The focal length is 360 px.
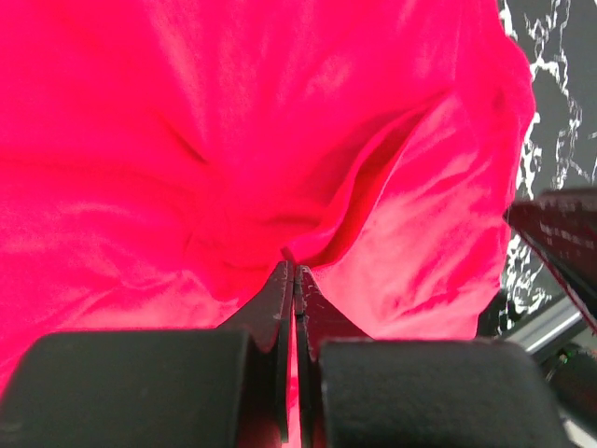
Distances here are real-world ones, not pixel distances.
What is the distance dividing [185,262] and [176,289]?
0.69 inches

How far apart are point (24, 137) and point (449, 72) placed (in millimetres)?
214

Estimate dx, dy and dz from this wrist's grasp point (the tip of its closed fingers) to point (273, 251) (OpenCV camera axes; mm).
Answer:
(-12, -6, 50)

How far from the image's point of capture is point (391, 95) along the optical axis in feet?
0.663

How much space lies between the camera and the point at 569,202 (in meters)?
0.147

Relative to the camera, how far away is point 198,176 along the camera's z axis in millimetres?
179

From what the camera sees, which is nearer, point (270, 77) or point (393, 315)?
point (270, 77)

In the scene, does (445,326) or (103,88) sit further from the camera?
(445,326)

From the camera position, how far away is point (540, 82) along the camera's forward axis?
0.800 ft

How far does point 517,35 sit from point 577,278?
0.163 metres

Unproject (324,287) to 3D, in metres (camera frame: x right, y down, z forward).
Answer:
(0.015, 0.037, 0.225)

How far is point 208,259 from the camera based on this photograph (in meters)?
0.192

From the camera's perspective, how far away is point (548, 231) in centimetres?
15.1

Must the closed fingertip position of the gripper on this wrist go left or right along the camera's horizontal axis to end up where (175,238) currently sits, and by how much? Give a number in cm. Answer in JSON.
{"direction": "left", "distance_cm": 6.1}

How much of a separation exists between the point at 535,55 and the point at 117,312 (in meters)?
0.297

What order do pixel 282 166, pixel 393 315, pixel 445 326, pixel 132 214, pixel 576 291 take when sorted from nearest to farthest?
pixel 576 291 < pixel 132 214 < pixel 282 166 < pixel 393 315 < pixel 445 326

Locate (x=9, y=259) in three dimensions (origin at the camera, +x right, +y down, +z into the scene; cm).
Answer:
(-12.7, 1.4, 15.7)

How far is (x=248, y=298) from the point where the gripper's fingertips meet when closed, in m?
0.057

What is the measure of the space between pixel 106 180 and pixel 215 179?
49mm

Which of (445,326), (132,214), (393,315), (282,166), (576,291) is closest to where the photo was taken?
(576,291)

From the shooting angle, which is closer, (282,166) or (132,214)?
(132,214)

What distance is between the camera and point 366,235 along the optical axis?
0.225 m

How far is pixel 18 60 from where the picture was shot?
0.453 ft

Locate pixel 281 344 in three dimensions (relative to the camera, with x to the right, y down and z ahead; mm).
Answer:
(-4, 22, 68)

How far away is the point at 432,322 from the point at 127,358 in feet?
0.892

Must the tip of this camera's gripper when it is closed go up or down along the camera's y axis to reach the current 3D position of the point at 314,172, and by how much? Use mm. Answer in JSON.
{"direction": "up", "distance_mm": 50}

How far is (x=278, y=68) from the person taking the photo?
0.176 meters
